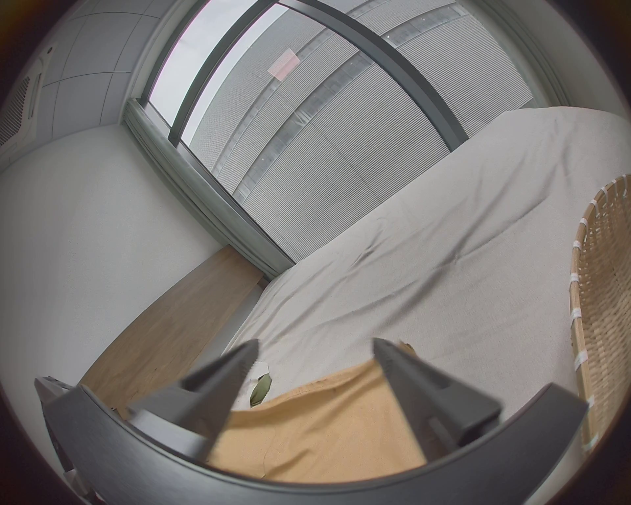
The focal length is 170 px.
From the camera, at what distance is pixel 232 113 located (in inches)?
37.03

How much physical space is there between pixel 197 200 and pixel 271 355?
1256 millimetres

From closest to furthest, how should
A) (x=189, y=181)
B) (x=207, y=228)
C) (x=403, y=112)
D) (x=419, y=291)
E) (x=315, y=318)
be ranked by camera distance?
1. (x=419, y=291)
2. (x=315, y=318)
3. (x=403, y=112)
4. (x=189, y=181)
5. (x=207, y=228)

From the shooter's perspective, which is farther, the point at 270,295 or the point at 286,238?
the point at 286,238

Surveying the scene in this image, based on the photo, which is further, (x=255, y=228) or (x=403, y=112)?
(x=255, y=228)

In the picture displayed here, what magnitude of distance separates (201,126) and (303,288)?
4.970 ft

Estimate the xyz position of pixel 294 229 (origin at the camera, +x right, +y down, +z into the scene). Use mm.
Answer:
(-144, -174, 1233)

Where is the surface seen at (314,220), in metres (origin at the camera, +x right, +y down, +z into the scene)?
(0.000, -0.227, 1.159)

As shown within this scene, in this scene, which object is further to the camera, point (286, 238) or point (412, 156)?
point (286, 238)

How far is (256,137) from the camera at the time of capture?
39.32 inches

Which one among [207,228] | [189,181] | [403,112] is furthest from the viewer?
[207,228]

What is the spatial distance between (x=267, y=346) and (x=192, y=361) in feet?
1.917

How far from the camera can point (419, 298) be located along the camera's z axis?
251 millimetres

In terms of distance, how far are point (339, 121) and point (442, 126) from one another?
587 millimetres

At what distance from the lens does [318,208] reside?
1.114 metres

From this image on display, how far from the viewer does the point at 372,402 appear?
171 mm

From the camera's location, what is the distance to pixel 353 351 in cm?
27.1

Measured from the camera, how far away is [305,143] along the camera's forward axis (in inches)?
37.32

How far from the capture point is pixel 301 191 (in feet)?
3.603

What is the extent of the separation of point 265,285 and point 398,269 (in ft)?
3.882

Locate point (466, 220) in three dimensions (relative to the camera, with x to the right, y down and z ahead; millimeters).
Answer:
(319, -69, 279)

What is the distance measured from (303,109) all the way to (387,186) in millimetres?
701

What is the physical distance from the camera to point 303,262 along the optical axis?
109.4 cm
